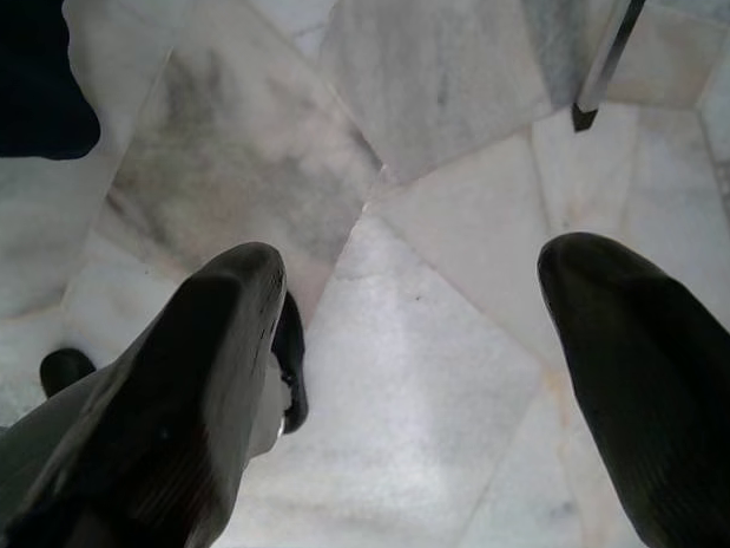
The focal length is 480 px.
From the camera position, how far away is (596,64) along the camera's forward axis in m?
0.552

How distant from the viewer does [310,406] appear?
63.3cm

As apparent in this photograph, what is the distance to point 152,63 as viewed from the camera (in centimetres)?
59.7

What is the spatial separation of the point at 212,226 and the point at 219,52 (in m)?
0.219

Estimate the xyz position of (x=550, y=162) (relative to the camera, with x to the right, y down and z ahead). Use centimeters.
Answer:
(24.6, -14.7, 62.8)

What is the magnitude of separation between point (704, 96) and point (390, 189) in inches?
17.25

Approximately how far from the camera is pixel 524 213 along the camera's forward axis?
2.068 feet

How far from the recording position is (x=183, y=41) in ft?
1.957

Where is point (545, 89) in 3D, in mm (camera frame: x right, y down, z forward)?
(237, -241, 619)

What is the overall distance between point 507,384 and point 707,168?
39.9 cm

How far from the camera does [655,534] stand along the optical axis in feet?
0.223

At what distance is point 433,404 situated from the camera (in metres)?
0.639

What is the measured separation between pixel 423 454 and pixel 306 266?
296 millimetres

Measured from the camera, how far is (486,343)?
636mm

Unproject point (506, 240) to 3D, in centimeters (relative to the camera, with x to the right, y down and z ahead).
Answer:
(18.9, -4.4, 63.1)

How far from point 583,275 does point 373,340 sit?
1.818 feet

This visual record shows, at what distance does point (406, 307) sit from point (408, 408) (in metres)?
0.134

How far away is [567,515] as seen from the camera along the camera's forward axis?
655mm
